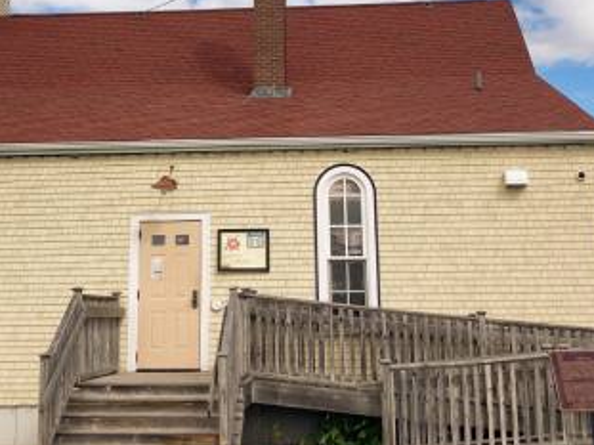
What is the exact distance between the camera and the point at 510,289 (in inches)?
472

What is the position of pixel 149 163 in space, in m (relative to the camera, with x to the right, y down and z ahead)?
(-2.25, -0.91, 12.35)

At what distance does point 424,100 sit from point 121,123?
16.0ft

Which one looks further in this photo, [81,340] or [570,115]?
[570,115]

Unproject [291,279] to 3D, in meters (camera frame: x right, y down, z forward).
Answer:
(-0.09, 0.84, 12.00)

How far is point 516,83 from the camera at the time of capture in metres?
13.8

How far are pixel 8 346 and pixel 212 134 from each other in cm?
437

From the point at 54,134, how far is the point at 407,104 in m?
5.60

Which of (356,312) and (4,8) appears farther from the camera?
(4,8)

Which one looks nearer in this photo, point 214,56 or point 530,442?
point 530,442

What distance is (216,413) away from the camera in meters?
9.36

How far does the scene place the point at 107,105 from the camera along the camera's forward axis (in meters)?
13.3

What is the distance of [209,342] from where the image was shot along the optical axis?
468 inches

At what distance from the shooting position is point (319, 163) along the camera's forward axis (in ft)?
40.2

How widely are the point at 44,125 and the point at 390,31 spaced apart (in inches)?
269

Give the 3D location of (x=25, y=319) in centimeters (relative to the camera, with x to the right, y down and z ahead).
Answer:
(-403, 144, 1204)

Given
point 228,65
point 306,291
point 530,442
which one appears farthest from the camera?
point 228,65

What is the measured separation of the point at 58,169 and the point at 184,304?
2.88 m

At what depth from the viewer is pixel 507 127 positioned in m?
12.2

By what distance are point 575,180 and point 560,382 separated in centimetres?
482

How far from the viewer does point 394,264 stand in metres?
12.0

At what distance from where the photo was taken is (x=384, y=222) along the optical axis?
12.1 meters

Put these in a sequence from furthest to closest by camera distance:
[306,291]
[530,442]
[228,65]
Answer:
[228,65] → [306,291] → [530,442]
